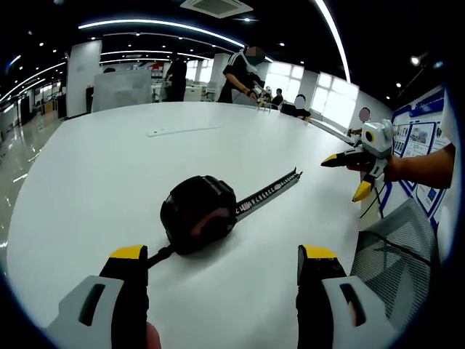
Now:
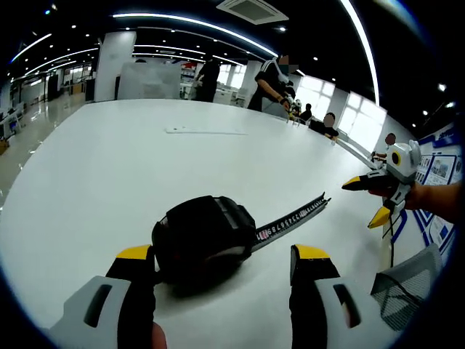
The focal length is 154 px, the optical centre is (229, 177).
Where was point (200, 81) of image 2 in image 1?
[169, 80]
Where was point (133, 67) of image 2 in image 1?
[104, 77]
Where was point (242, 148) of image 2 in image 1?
[217, 140]
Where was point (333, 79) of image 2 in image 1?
[302, 62]
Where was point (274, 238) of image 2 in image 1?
[254, 208]
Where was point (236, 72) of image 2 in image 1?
[203, 66]
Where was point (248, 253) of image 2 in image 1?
[233, 219]
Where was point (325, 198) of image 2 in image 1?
[297, 172]
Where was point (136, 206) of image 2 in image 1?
[137, 201]
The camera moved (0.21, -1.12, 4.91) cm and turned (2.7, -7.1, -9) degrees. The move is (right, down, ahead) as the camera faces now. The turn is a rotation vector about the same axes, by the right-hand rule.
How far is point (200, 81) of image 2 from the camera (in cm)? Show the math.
In image 1: (169, 80)
Lens distortion: too large to triangulate
Depth: about 226.1 cm
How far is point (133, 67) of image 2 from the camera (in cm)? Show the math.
In image 1: (104, 77)
Lens distortion: too large to triangulate
Depth: about 66.6 cm
